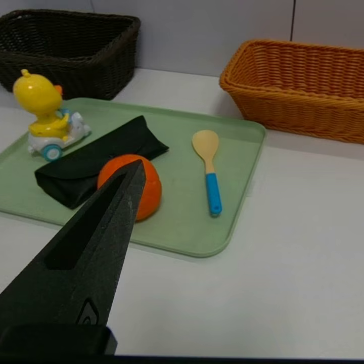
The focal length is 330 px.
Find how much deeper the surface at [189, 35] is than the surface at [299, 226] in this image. 26.8 centimetres
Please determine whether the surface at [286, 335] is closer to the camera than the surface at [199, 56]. yes
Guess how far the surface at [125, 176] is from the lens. 11.0 centimetres
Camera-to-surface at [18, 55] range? 59.1 centimetres
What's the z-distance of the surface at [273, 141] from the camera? 51.0 centimetres
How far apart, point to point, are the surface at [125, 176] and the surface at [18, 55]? 57.7 centimetres
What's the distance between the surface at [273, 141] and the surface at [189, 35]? 29.4 centimetres
